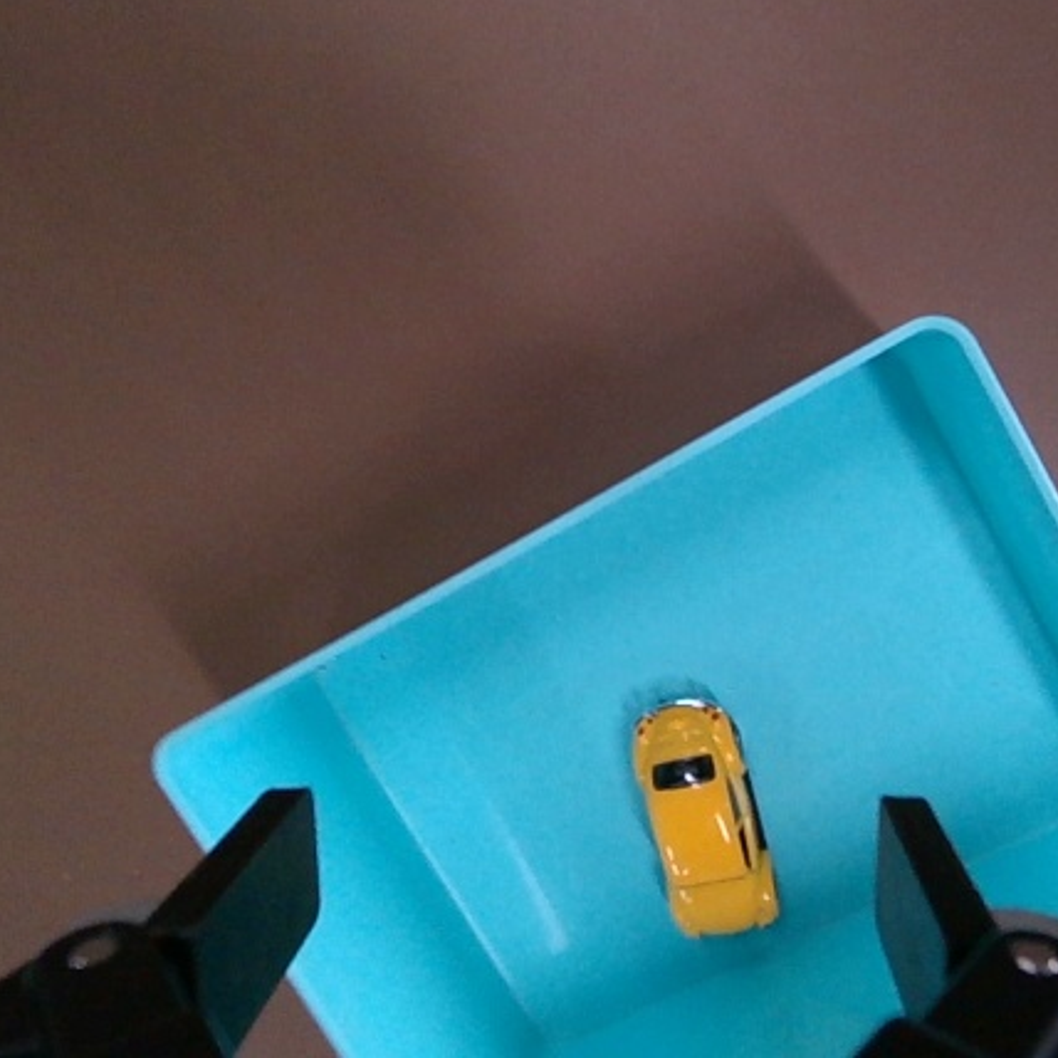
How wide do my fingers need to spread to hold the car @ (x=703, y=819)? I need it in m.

Around 0.047 metres across.

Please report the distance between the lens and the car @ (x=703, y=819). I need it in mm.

Approximately 399 millimetres.

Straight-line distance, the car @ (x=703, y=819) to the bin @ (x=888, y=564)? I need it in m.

0.132 metres or so.

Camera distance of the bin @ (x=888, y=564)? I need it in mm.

About 408 millimetres from the camera.

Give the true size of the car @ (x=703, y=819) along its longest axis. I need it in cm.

Estimated 10.3 centimetres.

